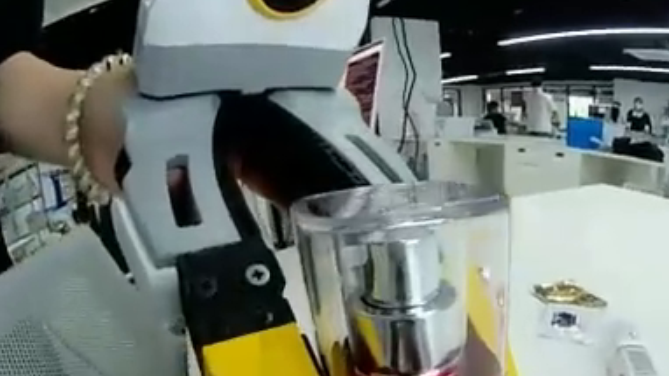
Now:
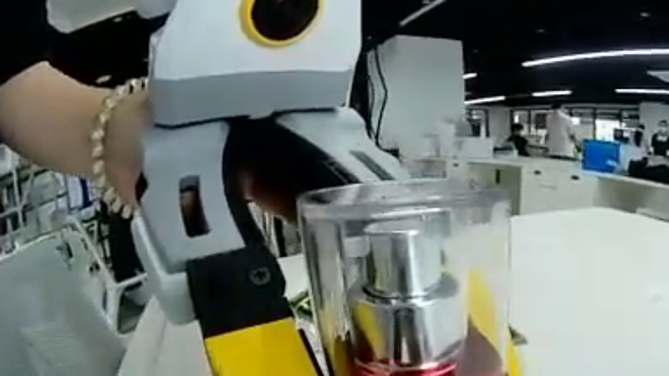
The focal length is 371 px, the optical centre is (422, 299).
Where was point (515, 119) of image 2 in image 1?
[488, 97]
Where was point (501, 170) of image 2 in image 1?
[482, 148]
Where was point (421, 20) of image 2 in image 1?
[398, 1]
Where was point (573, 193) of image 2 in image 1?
[557, 169]
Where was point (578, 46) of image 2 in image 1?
[555, 25]
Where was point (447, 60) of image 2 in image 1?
[423, 40]
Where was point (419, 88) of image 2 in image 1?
[396, 68]
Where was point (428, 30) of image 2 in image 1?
[405, 11]
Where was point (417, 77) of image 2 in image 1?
[394, 58]
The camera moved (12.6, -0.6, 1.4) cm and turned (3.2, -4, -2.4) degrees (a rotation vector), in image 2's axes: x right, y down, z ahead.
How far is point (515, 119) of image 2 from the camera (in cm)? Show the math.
Same point in image 1: (488, 97)
Lens distortion: too large to triangulate
Depth by eye: about 540.0 cm
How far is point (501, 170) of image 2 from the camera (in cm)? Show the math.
Same point in image 1: (482, 148)
Lens distortion: too large to triangulate
Depth by eye: about 361.8 cm
